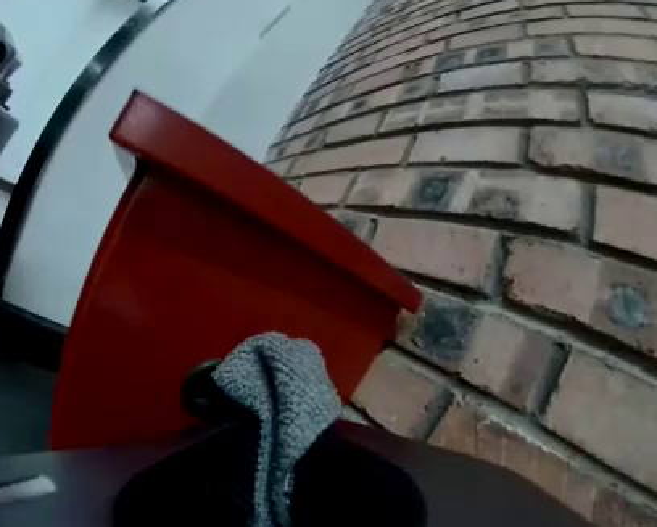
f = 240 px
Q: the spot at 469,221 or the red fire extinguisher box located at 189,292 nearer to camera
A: The red fire extinguisher box located at 189,292.
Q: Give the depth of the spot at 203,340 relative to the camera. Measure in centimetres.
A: 9.2 cm.
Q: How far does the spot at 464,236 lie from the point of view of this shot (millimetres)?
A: 193 mm.
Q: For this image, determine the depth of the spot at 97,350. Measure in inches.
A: 2.3 in.
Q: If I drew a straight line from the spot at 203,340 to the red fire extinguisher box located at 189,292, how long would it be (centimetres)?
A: 2.6 cm.
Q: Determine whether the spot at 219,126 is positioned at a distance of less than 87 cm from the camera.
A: Yes.
